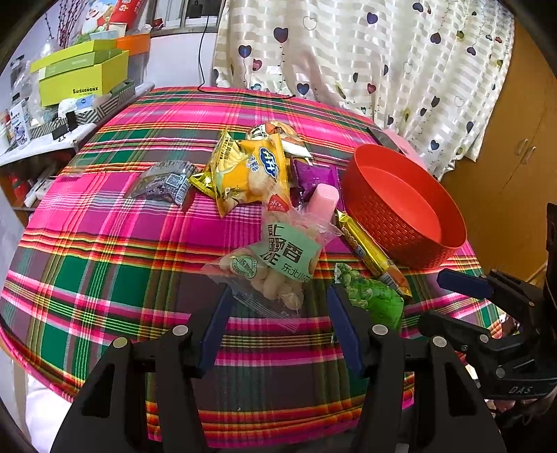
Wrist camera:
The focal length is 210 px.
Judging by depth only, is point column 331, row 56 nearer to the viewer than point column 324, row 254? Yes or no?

no

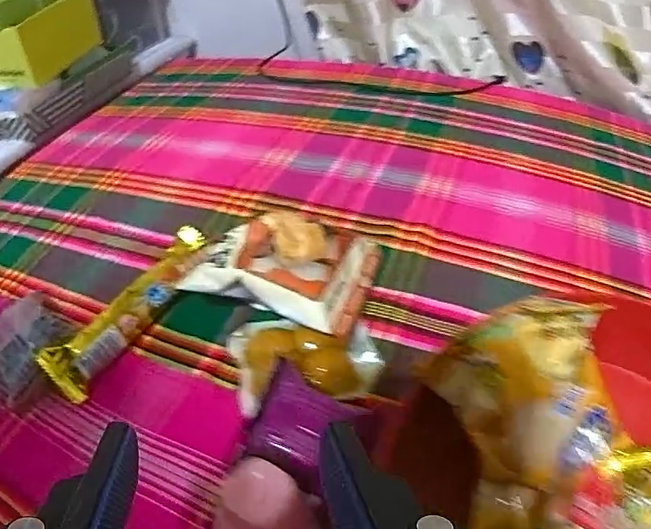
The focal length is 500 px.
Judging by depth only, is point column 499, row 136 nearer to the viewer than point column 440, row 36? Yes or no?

yes

